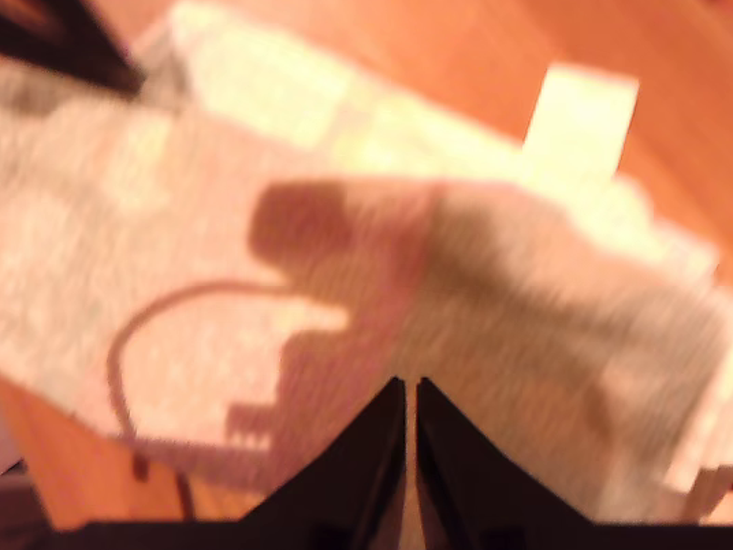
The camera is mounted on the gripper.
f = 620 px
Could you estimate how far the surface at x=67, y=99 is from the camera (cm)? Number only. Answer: 23.2
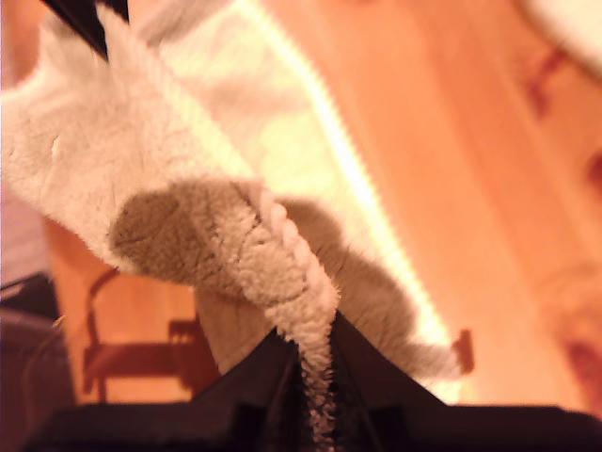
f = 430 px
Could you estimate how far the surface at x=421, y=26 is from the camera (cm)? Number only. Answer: 25.8
